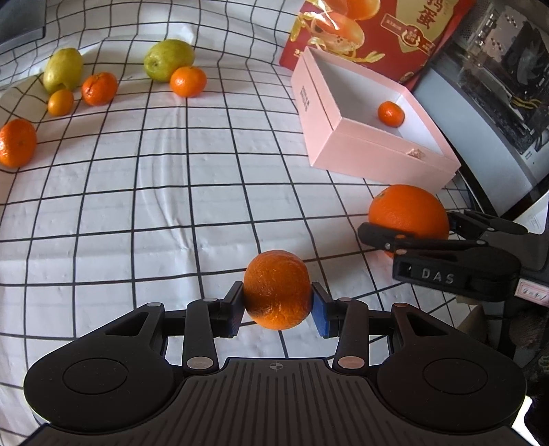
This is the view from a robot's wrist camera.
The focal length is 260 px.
small orange visible?
Yes
Of the point at (72, 268) and the point at (280, 425), which lies nearer to the camera?
The point at (280, 425)
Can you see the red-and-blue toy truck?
No
